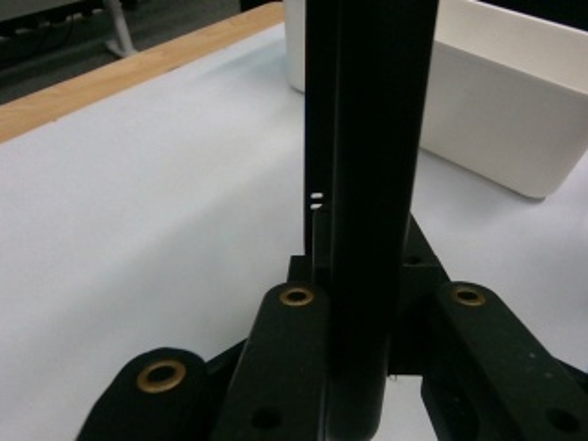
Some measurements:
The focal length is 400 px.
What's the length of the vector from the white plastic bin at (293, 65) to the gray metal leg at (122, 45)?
63in
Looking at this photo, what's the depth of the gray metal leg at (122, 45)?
64in
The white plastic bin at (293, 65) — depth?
15in
